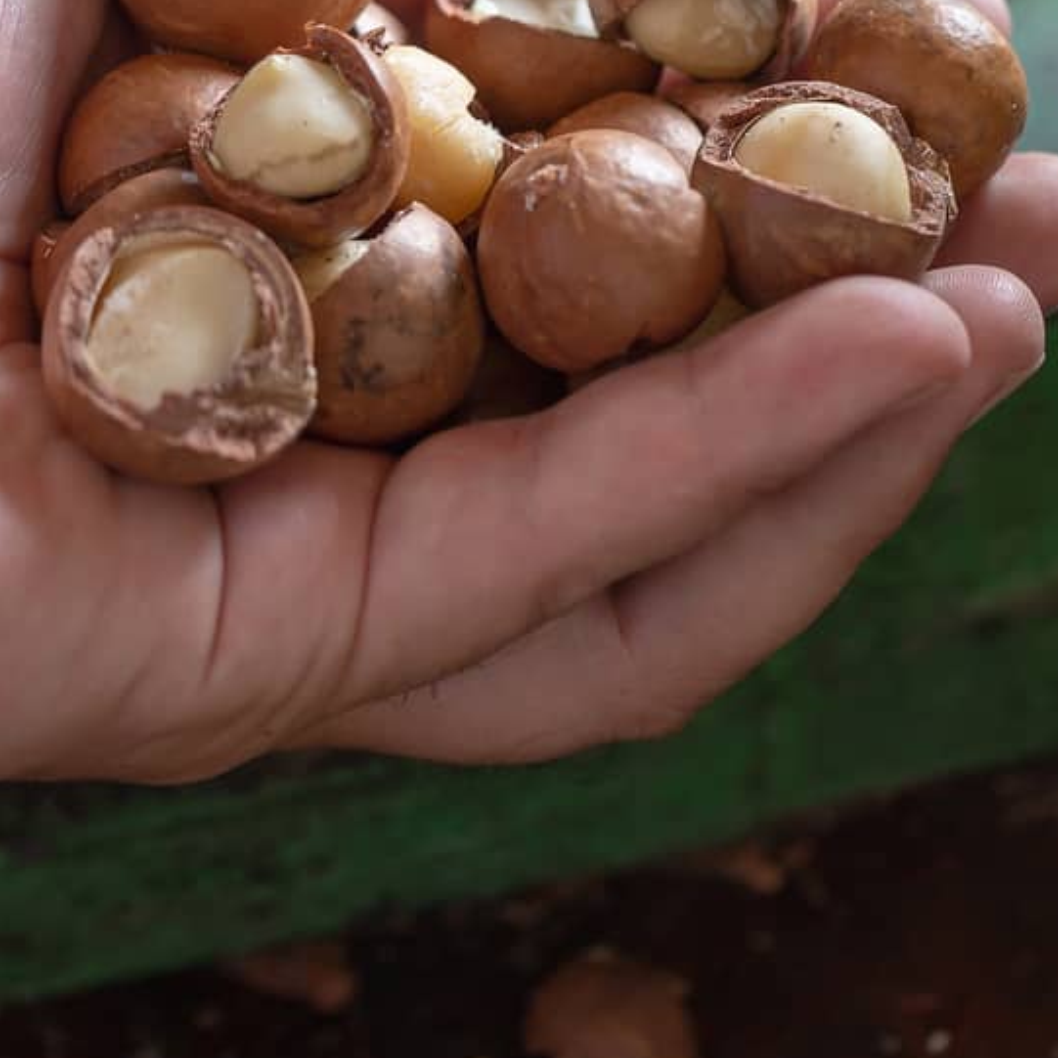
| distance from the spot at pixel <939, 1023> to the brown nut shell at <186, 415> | 11.5 cm |
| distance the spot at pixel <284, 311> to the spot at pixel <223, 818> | 7.5 cm |
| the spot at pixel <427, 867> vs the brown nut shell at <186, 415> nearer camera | the brown nut shell at <186, 415> |
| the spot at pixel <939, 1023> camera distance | 50.3 cm |
